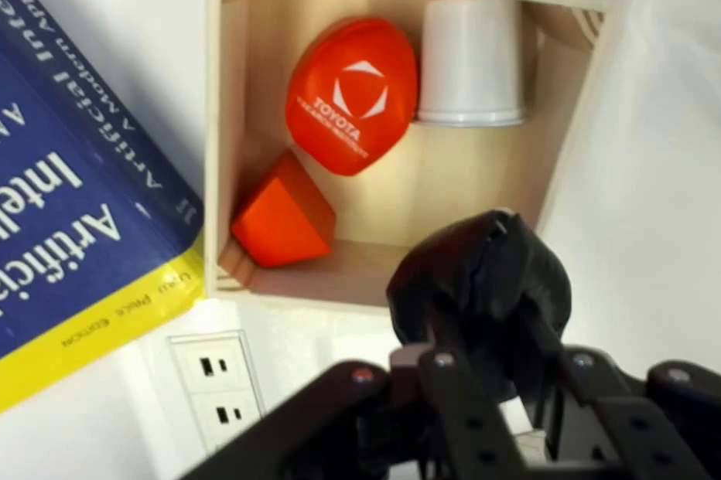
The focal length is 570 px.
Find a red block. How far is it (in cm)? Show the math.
Position in the image: (285, 212)
Opposite edges: (257, 187), (309, 259)
Apparent size = sqrt((309 - 257)**2 + (259 - 187)**2) = 89 px
Real size ~ 3.7 cm
Depth = focal length * real size / apparent size = 570 * 3.7 / 89 = 23.7 cm
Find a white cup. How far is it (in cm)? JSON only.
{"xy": [471, 59], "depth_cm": 21.1}
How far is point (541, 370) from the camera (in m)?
0.136
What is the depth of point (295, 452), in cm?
9.6
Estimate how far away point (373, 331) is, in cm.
31.2
